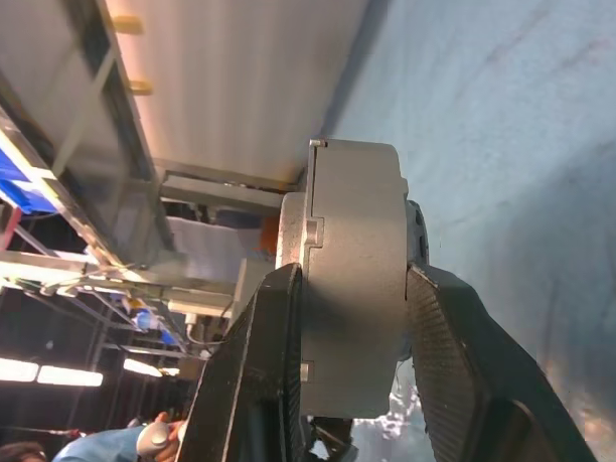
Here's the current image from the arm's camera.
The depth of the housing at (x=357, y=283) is 9.3 centimetres.
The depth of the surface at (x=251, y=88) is 82.2 centimetres.
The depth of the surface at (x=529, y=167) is 17.8 centimetres.
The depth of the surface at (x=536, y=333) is 15.2 centimetres.
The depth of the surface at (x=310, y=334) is 9.6 centimetres.
